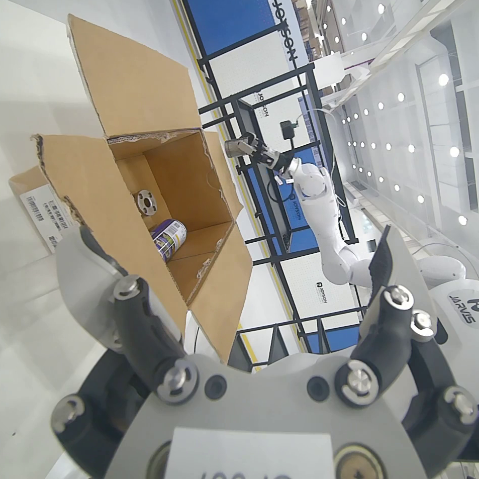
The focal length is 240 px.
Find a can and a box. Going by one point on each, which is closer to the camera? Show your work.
Can: at (169, 234), depth ≈ 47.9 cm
Box: at (152, 91), depth ≈ 34.6 cm
Comparison: 34.6 < 47.9
Closer: box
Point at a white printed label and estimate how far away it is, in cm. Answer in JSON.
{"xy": [51, 218], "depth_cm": 29.3}
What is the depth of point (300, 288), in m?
3.631
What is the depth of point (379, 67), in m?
4.889
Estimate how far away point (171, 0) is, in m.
2.607
